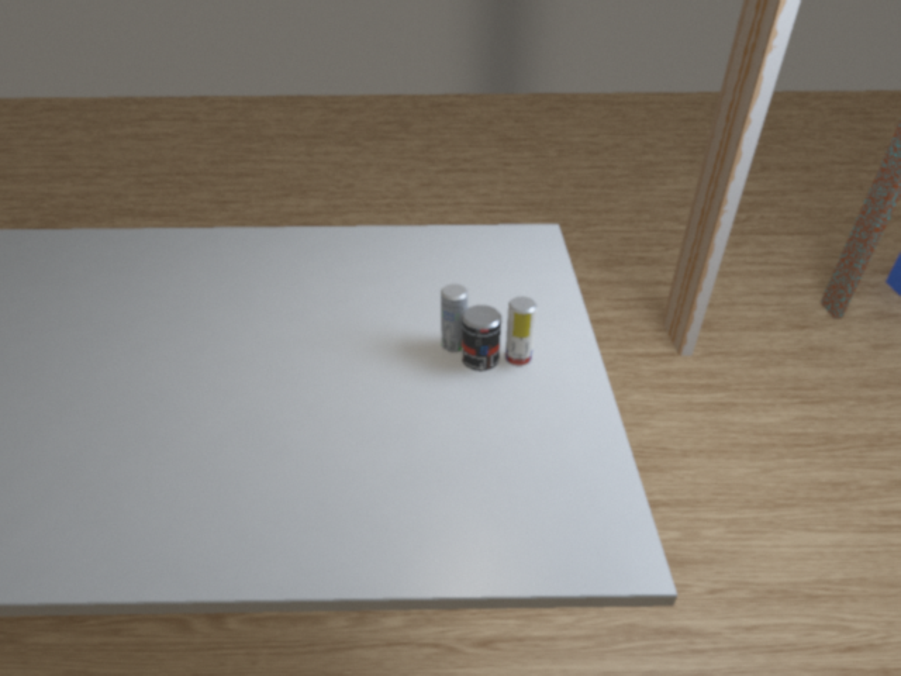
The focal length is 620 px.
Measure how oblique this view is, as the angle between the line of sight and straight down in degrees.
52
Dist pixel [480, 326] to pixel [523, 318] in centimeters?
8
